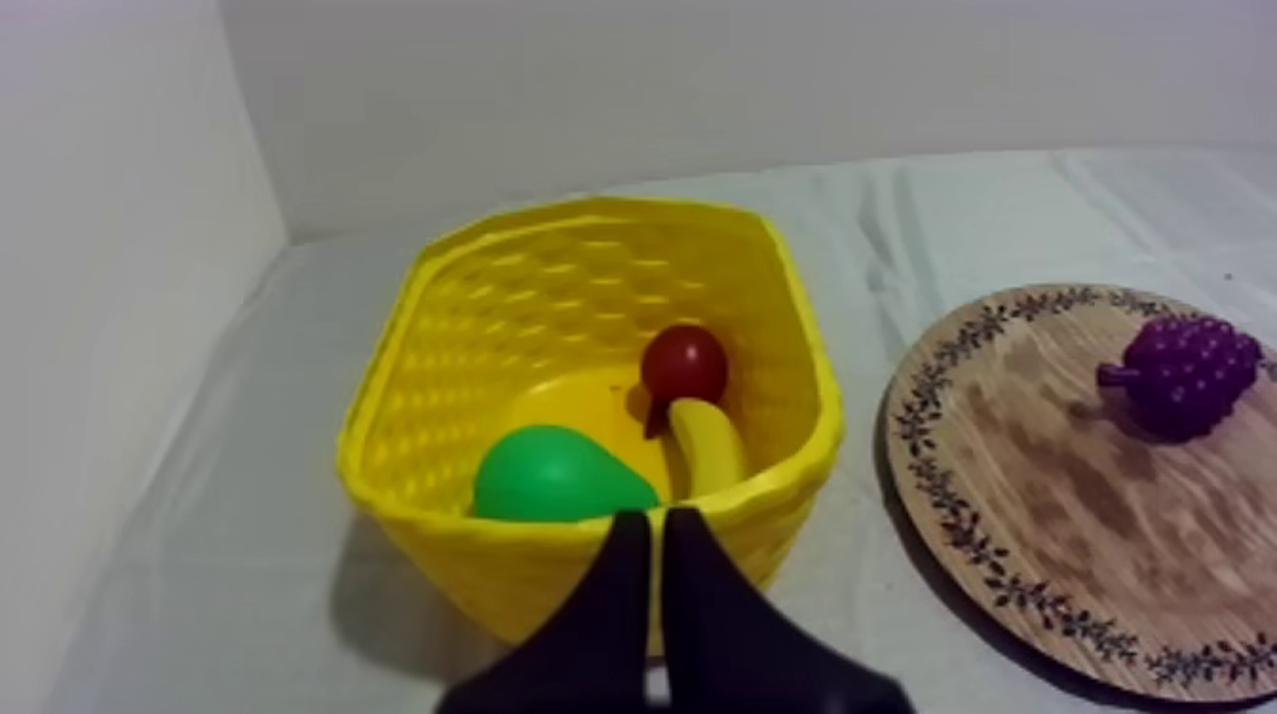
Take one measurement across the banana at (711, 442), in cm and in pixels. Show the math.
Real size ≈ 2.8 cm
Edge pixels: (681, 450), (736, 436)
Size in pixels = √((736 - 681)² + (450 - 436)²) = 57 px
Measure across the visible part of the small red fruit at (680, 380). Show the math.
Real size ≈ 4.6 cm
Edge pixels: (643, 383), (728, 377)
Size in pixels = √((728 - 643)² + (383 - 377)²) = 85 px
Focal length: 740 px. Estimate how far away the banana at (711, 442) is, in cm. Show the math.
Depth = focal length · real size / size in pixels = 740 · 2.8 / 57 = 36.4 cm
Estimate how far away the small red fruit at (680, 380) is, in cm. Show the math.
Depth = focal length · real size / size in pixels = 740 · 4.6 / 85 = 40.0 cm
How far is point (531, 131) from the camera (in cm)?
62.9
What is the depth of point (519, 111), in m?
0.62
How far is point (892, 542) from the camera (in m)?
0.32
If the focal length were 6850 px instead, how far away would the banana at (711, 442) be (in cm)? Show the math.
Depth = focal length · real size / size in pixels = 6850 · 2.8 / 57 = 336.5 cm
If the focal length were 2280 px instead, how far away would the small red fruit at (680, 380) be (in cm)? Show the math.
Depth = focal length · real size / size in pixels = 2280 · 4.6 / 85 = 123.4 cm
